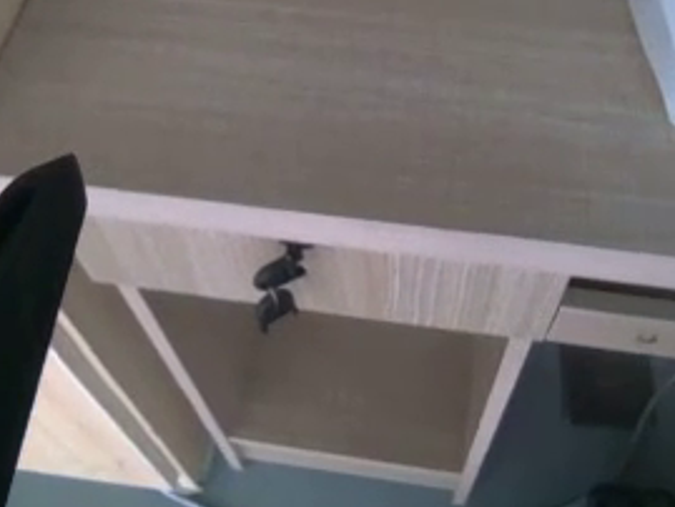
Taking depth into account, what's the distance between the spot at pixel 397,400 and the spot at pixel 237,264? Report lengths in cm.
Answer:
Looks like 49.5 centimetres.
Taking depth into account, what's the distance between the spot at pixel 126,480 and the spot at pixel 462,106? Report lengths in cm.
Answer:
Looks like 67.0 centimetres.
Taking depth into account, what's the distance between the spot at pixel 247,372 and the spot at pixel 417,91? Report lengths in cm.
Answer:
Looks like 56.9 centimetres.
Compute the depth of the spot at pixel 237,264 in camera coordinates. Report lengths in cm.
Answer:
The camera is 44.6 centimetres from the spot at pixel 237,264.
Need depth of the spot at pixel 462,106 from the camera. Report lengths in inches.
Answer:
15.7 inches.
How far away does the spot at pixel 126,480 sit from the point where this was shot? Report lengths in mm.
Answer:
That's 908 millimetres.
